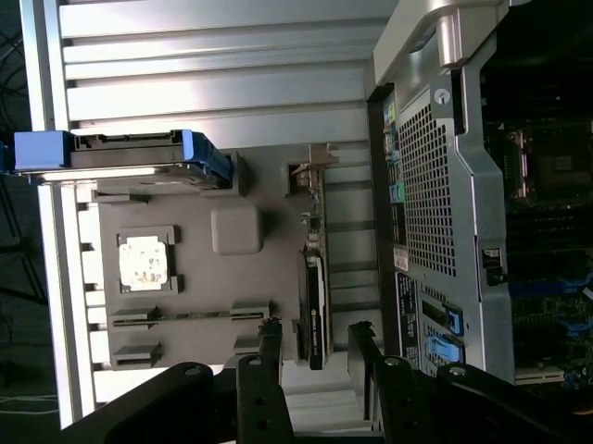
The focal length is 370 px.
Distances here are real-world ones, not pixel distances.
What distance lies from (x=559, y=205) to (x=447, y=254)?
0.636 ft

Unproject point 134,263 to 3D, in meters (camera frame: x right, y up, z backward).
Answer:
(-0.148, -0.034, -0.334)

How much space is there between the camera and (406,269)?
31.0cm

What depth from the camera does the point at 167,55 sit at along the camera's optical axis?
13.87 inches

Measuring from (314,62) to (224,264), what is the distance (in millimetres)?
214

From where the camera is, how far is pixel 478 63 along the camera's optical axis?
0.202 meters

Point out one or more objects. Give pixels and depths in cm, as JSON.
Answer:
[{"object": "gpu", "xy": [315, 310], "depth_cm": 27.7}, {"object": "grey holder", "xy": [204, 277], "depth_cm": 35.1}, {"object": "table", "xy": [213, 92], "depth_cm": 35.3}]

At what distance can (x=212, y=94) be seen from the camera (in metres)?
0.353

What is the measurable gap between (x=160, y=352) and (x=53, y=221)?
0.544 feet

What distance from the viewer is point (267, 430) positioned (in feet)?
0.239

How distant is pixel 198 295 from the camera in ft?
1.151

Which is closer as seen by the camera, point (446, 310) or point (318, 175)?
point (446, 310)

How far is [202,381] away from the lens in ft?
0.313

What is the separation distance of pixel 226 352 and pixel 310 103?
0.256m

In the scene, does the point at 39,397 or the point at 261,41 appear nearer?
the point at 261,41

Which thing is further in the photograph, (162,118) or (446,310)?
(162,118)

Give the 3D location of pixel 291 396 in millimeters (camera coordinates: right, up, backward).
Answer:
(-4, -169, -361)

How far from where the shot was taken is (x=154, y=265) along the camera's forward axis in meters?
0.334
